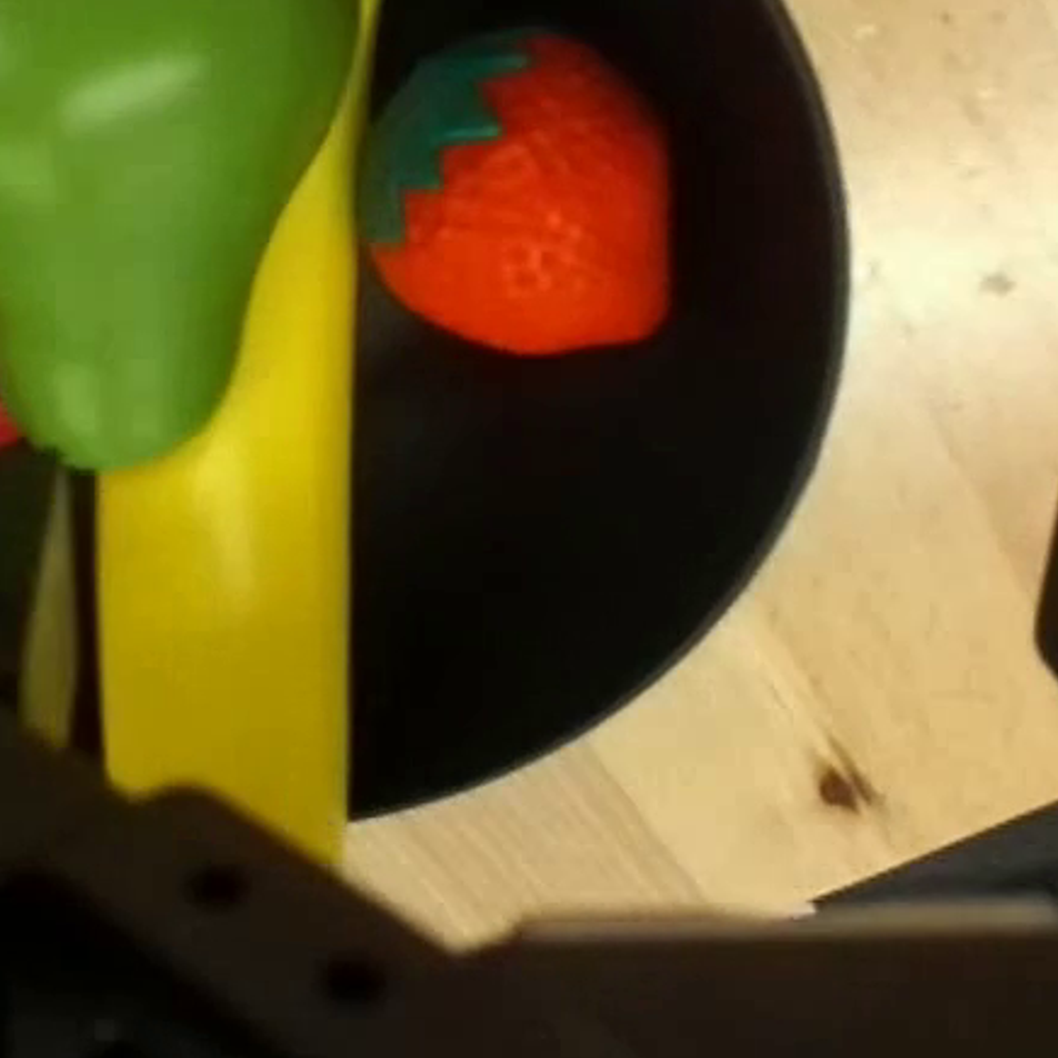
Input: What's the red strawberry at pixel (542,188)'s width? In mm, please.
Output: 42 millimetres
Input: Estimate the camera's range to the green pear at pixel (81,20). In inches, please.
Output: 7.4 inches
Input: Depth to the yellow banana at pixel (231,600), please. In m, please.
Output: 0.251 metres
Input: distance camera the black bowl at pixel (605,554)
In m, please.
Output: 0.273 metres
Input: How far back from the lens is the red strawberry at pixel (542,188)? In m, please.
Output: 0.238 metres
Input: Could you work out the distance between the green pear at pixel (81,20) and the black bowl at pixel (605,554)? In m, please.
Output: 0.126 metres
